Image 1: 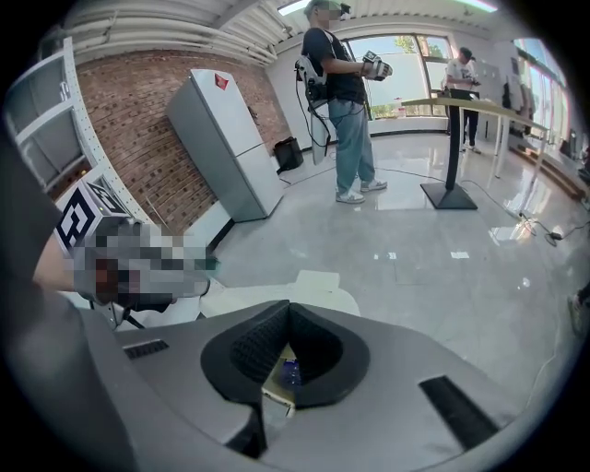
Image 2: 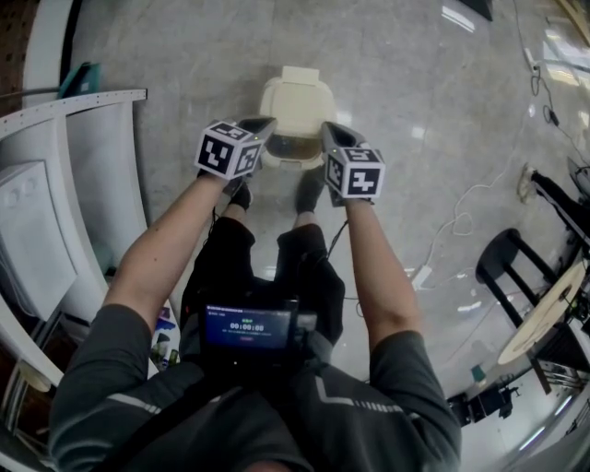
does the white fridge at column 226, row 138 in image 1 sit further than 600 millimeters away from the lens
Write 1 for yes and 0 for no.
1
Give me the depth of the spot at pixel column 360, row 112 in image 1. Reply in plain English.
Close to 689 millimeters.
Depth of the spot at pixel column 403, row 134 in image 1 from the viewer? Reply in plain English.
Estimated at 2192 millimeters.
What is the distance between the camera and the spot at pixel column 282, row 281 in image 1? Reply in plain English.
Around 811 millimeters.
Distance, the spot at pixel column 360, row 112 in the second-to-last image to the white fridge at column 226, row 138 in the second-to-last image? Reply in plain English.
Estimated: 979 millimeters.
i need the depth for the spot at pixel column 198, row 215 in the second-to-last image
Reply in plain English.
The camera is 1273 millimeters from the spot at pixel column 198, row 215 in the second-to-last image.
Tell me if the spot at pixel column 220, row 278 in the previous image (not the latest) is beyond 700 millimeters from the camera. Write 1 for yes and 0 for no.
1
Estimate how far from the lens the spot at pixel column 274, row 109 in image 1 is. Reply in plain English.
Maybe 2442 millimeters.
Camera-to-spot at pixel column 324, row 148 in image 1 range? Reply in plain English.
The camera is 936 millimeters from the spot at pixel column 324, row 148 in image 1.
